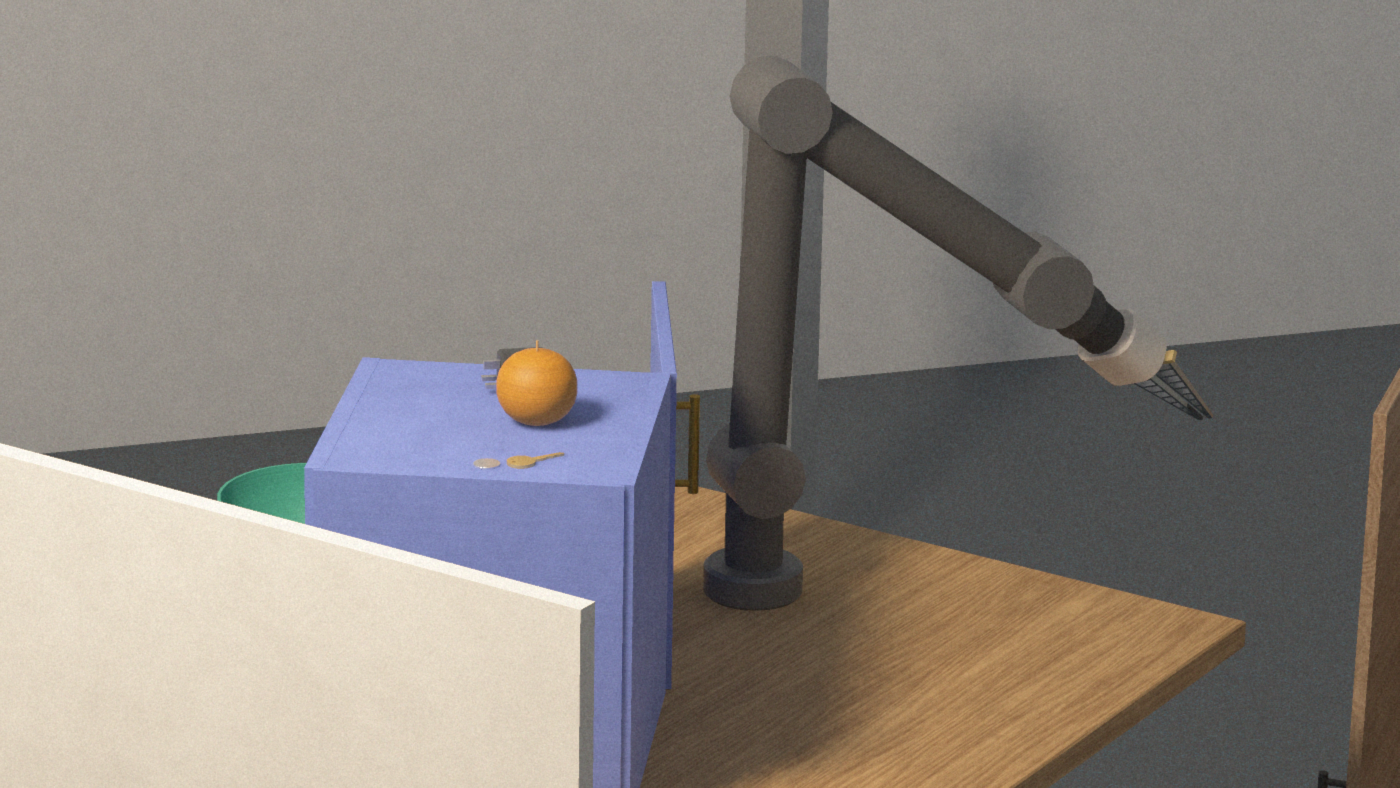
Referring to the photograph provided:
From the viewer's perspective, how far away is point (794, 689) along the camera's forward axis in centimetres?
434.6

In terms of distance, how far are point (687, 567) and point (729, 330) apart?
2871 millimetres

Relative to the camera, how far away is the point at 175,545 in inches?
142.49

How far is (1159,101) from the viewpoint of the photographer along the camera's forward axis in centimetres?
761.5

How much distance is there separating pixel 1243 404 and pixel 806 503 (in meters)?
1.232

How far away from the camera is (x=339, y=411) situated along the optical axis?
13.465 feet

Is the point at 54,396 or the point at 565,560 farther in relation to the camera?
the point at 54,396

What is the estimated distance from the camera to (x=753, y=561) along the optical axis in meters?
4.534

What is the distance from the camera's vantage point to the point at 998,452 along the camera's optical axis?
7260 millimetres

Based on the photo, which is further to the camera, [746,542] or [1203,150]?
[1203,150]

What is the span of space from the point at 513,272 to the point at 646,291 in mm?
237

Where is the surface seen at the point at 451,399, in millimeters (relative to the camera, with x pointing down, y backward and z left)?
(5, -4142, 231)

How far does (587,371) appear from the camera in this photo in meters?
4.222

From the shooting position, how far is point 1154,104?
761.4 cm

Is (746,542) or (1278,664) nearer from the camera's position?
(746,542)

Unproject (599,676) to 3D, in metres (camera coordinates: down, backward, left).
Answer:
(0.254, -4.000, 0.090)

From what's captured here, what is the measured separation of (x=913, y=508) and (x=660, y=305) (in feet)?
8.673
